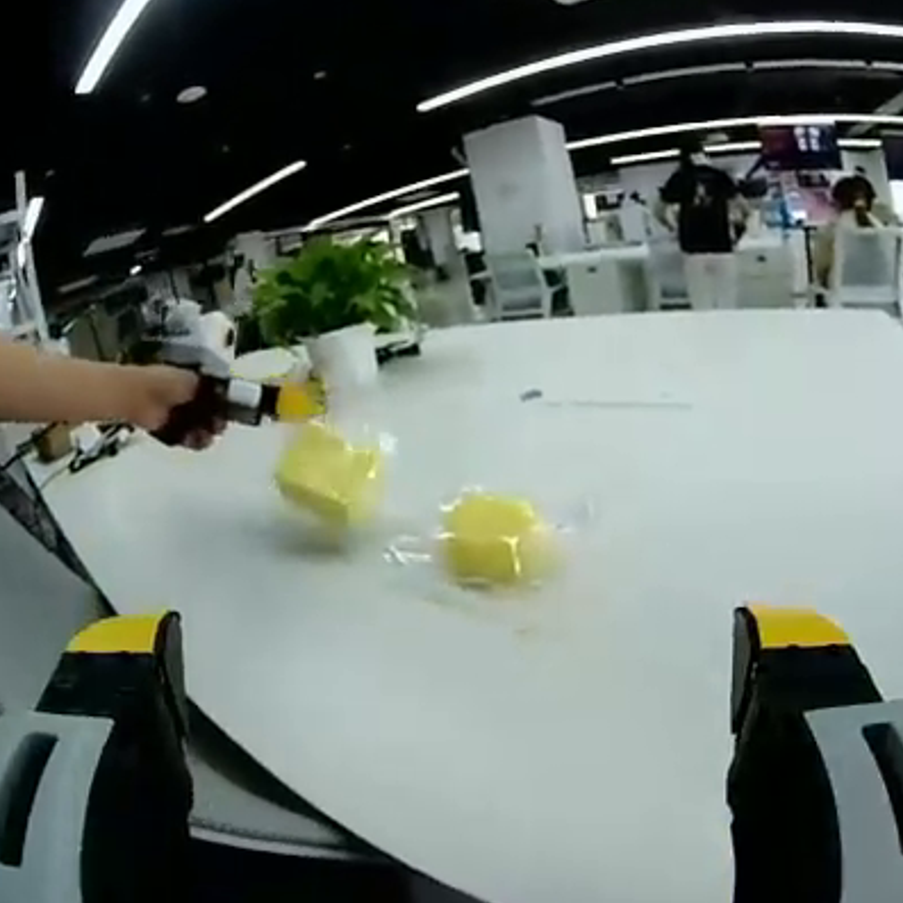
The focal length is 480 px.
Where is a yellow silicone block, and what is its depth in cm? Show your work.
Position in the image: (328, 476)
Endpoints: (313, 513), (346, 441)
Span in pixels = sqrt((346 - 313)**2 + (513 - 441)**2) = 79 px
Physical span ~ 7.5 cm
Distance from the camera = focal length * physical span / span in pixels = 480 * 7.5 / 79 = 45.6 cm
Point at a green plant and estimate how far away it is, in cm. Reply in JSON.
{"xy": [333, 287], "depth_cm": 90.4}
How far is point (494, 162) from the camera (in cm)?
543.2
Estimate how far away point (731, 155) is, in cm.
493.4
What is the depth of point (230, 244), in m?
5.303
